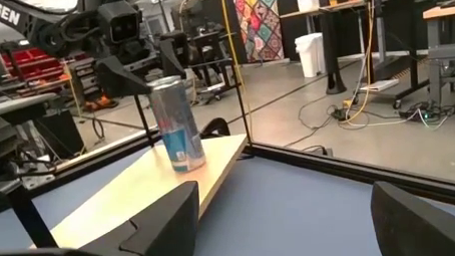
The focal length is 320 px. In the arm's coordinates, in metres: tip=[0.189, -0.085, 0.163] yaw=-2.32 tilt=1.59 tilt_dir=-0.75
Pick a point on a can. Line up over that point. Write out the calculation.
Can: at (177, 123)
Spot straight below the gripper: below the picture
Error right in the picture ≈ -0.139 m
Error up in the picture ≈ 0.334 m
Picture right, in the arm's axes = (cos(yaw), sin(yaw)) = (cos(-2.32), sin(-2.32)) = (-0.681, -0.732)
Picture up, in the arm's axes = (-sin(yaw), cos(yaw)) = (0.732, -0.681)
Move = error right · picture right + error up · picture up = -0.139 · (-0.681, -0.732) + 0.334 · (0.732, -0.681) = (0.339, -0.126) m
New position = tip + move = (0.189, -0.085) + (0.339, -0.126) = (0.528, -0.211) m
Length of the move = √(0.339² + (-0.126)²) = 0.362 m
Lined up before the move (within 0.02 m)? 0.362 ≥ 0.02, so no
